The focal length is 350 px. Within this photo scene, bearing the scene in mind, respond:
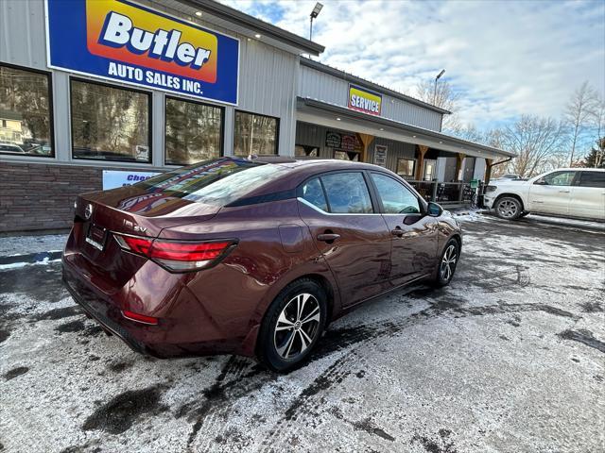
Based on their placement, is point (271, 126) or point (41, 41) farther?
point (271, 126)

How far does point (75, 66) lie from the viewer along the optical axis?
580 centimetres

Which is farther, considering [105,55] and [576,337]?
[105,55]

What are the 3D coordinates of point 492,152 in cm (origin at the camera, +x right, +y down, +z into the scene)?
(965, -376, 1764)

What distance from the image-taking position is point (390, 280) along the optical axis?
11.1ft

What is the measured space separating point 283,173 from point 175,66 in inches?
225

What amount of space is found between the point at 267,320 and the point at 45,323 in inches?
83.7

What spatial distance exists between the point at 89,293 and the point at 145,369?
0.67 metres

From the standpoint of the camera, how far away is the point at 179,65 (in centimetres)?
703

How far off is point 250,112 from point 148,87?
243 centimetres

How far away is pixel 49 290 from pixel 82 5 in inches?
193

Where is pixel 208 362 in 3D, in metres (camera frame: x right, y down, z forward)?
(-0.70, 1.01, 2.58)

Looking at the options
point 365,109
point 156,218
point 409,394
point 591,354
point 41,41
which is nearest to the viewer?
point 156,218

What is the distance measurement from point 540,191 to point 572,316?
894 cm

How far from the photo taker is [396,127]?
11.6 meters

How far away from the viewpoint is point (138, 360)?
255cm

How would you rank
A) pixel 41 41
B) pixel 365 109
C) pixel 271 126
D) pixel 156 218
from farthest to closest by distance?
pixel 365 109 > pixel 271 126 > pixel 41 41 > pixel 156 218

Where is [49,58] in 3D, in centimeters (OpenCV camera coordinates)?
(-403, -267, 555)

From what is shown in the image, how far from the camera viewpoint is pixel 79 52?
5.82 m

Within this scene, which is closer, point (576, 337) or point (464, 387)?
point (464, 387)

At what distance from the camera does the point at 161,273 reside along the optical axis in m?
1.90

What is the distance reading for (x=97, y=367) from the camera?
7.98 ft

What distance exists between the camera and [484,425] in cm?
213
